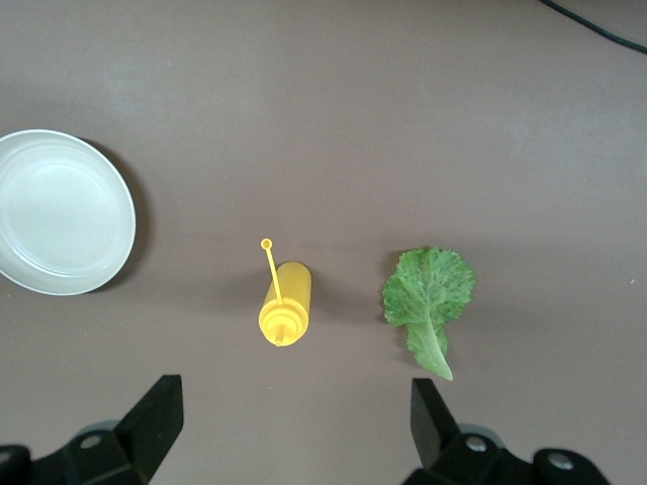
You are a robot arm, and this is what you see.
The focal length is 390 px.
Distance from the fingertips to the yellow squeeze bottle at pixel (284,317): 7.9 in.
